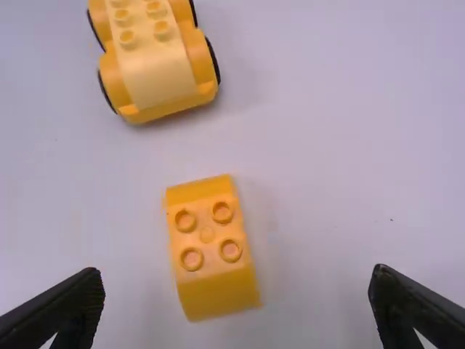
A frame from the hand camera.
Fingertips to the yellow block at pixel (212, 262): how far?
2.0cm
